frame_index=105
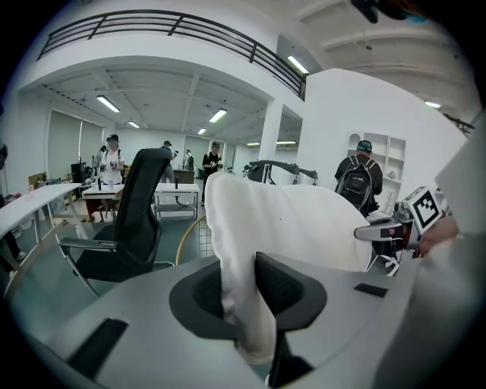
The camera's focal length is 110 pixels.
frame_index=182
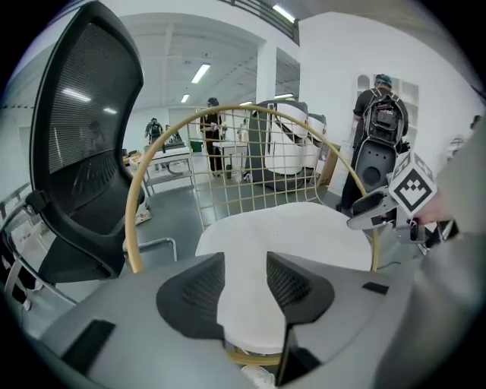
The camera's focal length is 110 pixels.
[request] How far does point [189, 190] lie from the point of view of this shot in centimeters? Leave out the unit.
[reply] 143
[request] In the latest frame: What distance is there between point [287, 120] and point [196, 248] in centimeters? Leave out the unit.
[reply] 143
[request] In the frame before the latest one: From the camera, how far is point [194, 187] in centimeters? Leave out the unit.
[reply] 185
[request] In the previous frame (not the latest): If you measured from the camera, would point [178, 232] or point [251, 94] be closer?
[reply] point [178, 232]
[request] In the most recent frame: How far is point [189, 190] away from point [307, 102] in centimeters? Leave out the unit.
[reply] 260
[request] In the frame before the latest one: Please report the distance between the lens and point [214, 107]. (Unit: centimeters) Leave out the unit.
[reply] 288
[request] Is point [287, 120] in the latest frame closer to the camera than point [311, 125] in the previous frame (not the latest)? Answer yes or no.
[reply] Yes
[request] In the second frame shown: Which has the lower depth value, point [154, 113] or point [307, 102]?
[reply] point [307, 102]
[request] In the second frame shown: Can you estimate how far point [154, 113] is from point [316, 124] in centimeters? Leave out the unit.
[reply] 670
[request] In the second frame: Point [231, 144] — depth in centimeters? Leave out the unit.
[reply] 186
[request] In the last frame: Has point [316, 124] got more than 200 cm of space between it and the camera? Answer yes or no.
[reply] No
